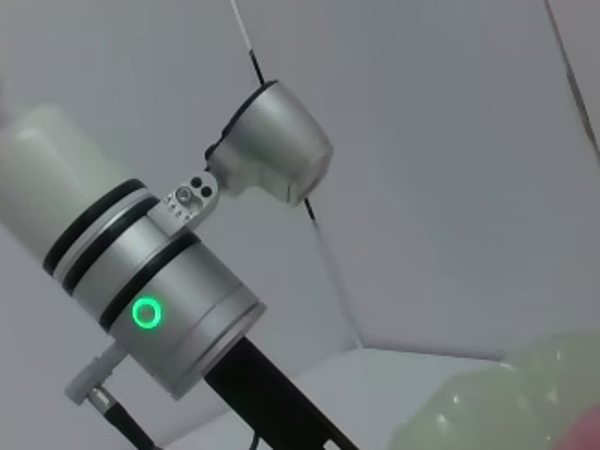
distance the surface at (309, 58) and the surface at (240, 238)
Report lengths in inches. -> 7.4 inches
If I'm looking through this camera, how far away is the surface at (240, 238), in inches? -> 40.9 inches
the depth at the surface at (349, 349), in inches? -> 42.7 inches
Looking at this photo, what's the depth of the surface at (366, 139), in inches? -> 36.8 inches
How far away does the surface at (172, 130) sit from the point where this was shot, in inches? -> 39.7 inches
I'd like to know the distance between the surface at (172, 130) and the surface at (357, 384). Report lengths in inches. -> 11.0 inches
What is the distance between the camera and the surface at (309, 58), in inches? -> 37.8 inches
